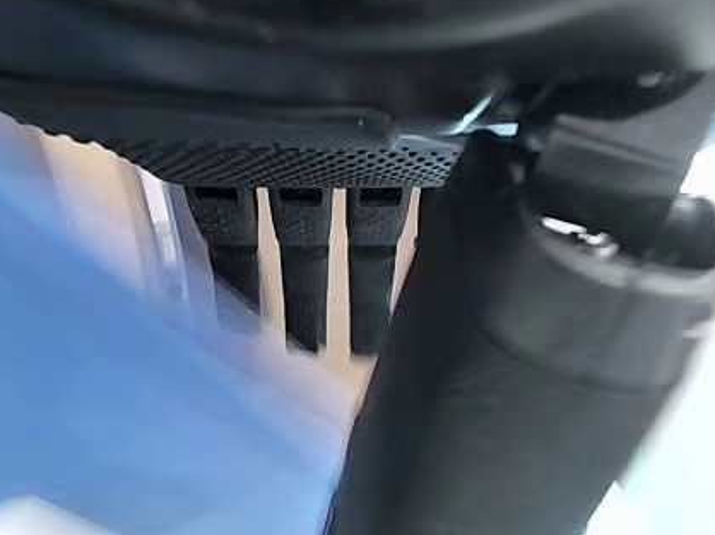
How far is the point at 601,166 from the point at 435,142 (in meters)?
0.024

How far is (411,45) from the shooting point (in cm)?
5.0

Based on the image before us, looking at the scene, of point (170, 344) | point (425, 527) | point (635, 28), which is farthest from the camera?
point (170, 344)

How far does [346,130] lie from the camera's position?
0.062 meters

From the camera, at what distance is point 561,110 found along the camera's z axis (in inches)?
2.09

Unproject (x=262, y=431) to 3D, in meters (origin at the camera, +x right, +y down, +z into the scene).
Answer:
(-0.029, 0.050, 0.156)

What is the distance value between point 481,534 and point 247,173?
0.070 m

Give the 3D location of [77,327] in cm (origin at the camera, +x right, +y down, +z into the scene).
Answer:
(-8.3, 1.8, 15.2)

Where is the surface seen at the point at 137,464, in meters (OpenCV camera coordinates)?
(-0.068, 0.061, 0.158)

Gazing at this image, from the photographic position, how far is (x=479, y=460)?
63mm

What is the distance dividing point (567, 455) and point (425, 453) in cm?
1.7

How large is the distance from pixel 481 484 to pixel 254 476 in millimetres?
110

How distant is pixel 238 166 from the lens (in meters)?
0.090

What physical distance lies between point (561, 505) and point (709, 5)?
0.185 ft

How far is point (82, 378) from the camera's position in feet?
0.500

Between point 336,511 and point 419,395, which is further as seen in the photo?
point 336,511

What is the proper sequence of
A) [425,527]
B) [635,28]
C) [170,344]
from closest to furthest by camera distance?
[635,28] → [425,527] → [170,344]

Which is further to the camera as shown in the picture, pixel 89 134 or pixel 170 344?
pixel 170 344

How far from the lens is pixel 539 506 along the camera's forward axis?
65 mm

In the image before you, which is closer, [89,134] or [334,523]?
[89,134]

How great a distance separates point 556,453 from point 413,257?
2.9cm

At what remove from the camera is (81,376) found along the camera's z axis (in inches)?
6.00

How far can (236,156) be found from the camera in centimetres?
8.4
